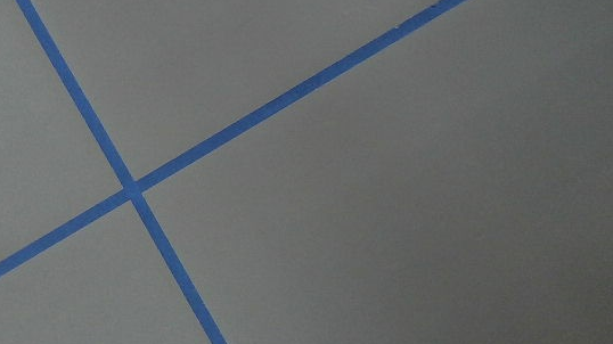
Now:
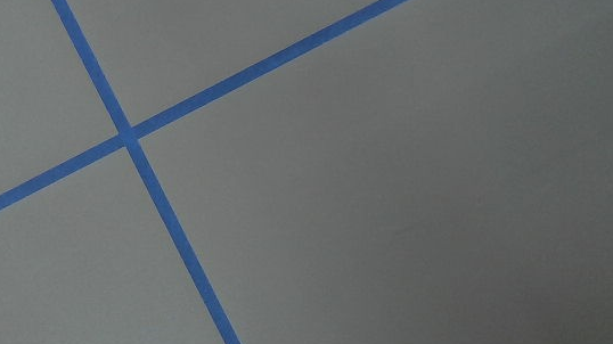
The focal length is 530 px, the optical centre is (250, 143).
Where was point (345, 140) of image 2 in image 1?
[343, 182]
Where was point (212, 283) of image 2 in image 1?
[221, 329]
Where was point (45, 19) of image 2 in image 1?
[48, 83]
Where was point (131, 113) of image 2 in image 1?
[134, 168]
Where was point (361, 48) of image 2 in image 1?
[353, 91]
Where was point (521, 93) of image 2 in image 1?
[516, 126]
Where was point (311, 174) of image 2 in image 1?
[312, 218]
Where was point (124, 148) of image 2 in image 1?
[129, 202]
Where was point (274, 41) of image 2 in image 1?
[267, 90]
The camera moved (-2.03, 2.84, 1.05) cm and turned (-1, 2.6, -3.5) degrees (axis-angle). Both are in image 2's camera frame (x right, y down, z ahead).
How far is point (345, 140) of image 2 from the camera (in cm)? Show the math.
Match in image 1: (343, 182)
Lens distortion: small
Corrected for the turn = (343, 182) rotated by (1, -2.6, 3.5) degrees = (316, 177)
Parallax in y = 177 - 140 = 37 px
Pixels from centre = 177 - 143 = 34 px
Depth = (focal length * move down - pixels from centre * move ahead) / parallax = (530 * 2.84 - 34 * 1.05) / 37 = (1505.2 - 35.7) / 37 = 1469.5 / 37 = 39.7 cm
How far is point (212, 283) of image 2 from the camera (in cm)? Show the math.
Match in image 1: (221, 329)
Lens distortion: small
Corrected for the turn = (221, 329) rotated by (1, -2.6, 3.5) degrees = (186, 317)
Parallax in y = 317 - 283 = 34 px
Pixels from centre = 317 - 143 = 174 px
Depth = (focal length * move down - pixels from centre * move ahead) / parallax = (530 * 2.84 - 174 * 1.05) / 34 = (1505.2 - 182.7) / 34 = 1322.5 / 34 = 38.9 cm
